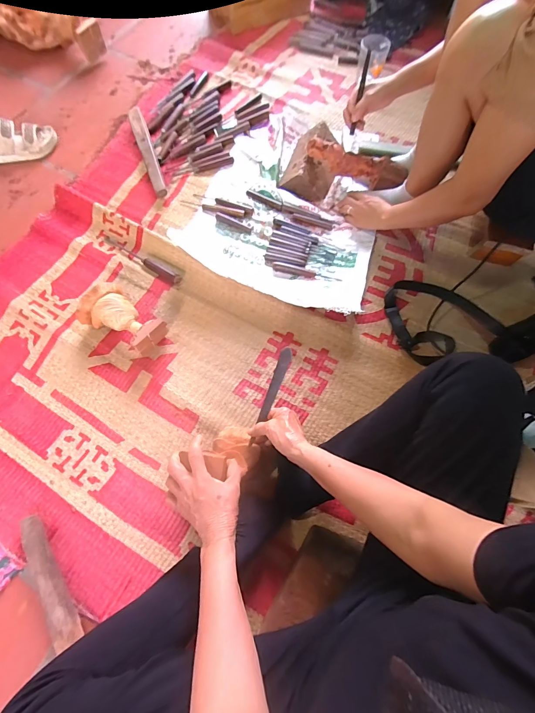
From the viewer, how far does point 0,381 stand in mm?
720

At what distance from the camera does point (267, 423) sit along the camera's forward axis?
568 millimetres

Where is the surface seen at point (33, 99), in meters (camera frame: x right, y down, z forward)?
(-0.724, -0.794, 1.015)

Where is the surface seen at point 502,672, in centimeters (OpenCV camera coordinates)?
(13.1, 17.7, 18.4)

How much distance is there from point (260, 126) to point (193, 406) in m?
0.824

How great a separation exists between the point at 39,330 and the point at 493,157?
949 mm

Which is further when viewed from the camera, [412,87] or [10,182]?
[10,182]

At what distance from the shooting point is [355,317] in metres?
0.783

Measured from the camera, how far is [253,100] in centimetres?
99.3

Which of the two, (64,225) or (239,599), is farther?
(64,225)

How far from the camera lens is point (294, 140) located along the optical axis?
937mm

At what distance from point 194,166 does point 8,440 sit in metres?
0.816

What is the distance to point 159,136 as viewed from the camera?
3.100 ft

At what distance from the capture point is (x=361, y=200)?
32.11 inches

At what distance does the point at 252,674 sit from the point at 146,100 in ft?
4.370

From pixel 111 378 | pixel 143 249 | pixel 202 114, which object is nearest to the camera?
pixel 111 378

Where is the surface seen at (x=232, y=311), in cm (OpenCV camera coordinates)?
(-8.5, -11.1, 79.7)

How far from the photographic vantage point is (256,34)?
3.641ft

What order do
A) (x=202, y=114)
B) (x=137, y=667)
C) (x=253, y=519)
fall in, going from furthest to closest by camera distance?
(x=202, y=114) > (x=253, y=519) > (x=137, y=667)

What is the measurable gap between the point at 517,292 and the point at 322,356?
493 mm

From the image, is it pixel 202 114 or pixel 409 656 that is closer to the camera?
pixel 409 656

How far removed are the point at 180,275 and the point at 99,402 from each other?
1.160 ft

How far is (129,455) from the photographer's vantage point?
67.8cm
